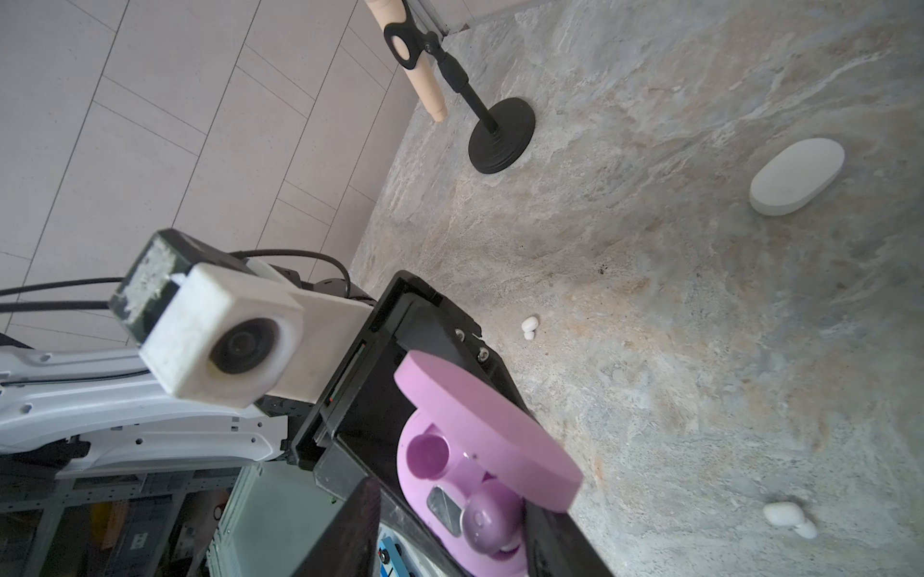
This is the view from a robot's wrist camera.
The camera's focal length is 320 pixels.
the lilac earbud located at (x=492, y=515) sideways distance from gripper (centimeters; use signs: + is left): -1.0
